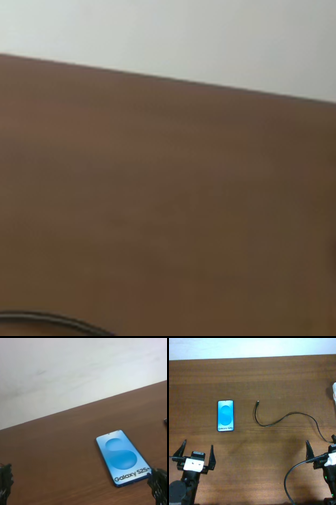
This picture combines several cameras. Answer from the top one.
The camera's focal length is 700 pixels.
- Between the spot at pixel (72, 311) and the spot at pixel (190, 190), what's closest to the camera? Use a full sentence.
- Measured from the camera, the closer of the spot at pixel (72, 311) and the spot at pixel (190, 190) is the spot at pixel (72, 311).
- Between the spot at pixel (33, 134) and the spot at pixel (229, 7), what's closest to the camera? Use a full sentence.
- Measured from the camera, the closer of the spot at pixel (33, 134) and the spot at pixel (229, 7) is the spot at pixel (33, 134).
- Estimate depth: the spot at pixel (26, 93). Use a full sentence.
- The distance from the camera to the spot at pixel (26, 93) comes out to 56.8 cm.
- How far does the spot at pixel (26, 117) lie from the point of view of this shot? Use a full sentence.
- In this image, the depth of the spot at pixel (26, 117) is roughly 53.4 cm.
